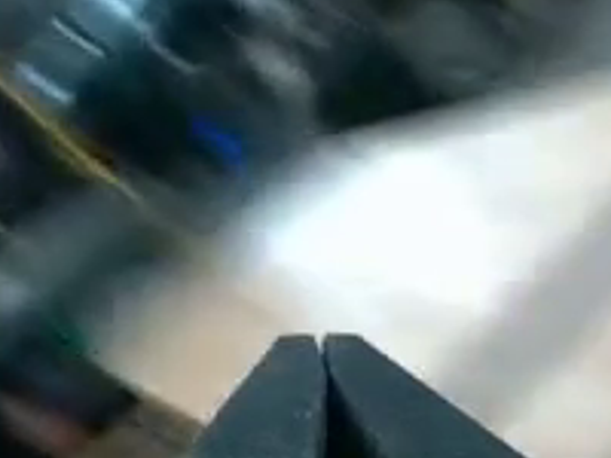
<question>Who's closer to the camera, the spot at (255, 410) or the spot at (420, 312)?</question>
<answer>the spot at (255, 410)</answer>
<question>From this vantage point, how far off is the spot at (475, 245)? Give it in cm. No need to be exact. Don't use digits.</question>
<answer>thirty-eight centimetres</answer>
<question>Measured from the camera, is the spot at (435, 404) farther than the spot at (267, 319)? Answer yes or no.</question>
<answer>no</answer>
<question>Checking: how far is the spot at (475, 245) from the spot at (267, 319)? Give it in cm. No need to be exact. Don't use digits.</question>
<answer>eleven centimetres</answer>
